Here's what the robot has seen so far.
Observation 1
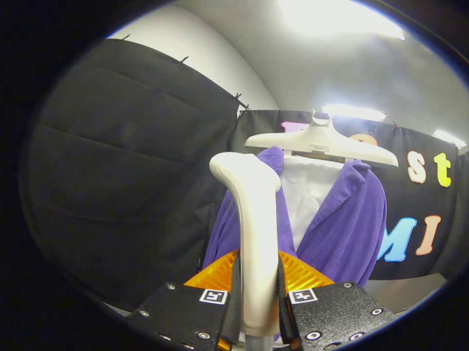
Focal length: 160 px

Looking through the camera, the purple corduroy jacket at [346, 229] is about 21.6 centimetres away.
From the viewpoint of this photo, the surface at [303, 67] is 183.1 centimetres away.
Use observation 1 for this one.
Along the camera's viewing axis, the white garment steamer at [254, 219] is 11.9 centimetres out.
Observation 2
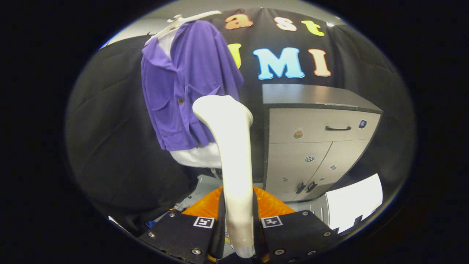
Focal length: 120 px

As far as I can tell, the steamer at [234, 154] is 12.4 centimetres from the camera.
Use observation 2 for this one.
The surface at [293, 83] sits 74.2 centimetres from the camera.
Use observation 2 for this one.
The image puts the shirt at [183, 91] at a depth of 32.0 centimetres.
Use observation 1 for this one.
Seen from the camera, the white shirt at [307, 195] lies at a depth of 29.2 centimetres.
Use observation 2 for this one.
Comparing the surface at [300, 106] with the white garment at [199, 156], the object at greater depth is the white garment at [199, 156].
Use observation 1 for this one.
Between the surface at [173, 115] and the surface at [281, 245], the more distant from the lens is the surface at [173, 115].
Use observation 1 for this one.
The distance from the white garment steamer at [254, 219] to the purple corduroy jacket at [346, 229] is 21.4 centimetres.
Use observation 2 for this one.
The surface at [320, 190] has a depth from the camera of 57.9 centimetres.
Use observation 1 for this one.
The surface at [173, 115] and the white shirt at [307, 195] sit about 83.4 centimetres from each other.
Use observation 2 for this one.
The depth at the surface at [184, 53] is 25.5 centimetres.
